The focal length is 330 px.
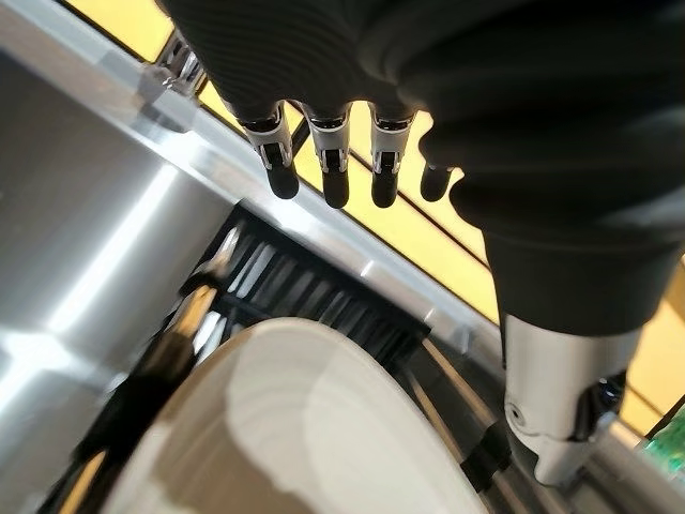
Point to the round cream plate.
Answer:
(311, 429)

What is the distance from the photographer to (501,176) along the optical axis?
63mm

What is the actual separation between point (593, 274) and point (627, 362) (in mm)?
31

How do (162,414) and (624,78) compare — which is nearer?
(624,78)

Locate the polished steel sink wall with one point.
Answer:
(75, 258)

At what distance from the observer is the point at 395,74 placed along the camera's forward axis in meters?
0.07

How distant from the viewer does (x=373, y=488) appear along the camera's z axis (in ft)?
0.63

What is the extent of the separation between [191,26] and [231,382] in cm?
14.6

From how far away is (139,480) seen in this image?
133 millimetres

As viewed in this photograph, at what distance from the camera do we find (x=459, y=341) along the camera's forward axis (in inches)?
20.43

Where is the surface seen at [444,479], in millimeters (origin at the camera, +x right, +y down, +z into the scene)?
(62, 133, 220)

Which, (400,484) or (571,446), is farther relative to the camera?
(400,484)

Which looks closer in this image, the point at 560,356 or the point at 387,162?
the point at 560,356

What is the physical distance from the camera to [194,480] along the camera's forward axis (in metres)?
0.15

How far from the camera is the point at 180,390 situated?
0.16 meters

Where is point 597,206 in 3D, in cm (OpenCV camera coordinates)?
(3.9, -1.1, 5.3)

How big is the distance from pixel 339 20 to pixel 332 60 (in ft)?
0.04

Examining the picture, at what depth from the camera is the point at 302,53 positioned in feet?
0.24
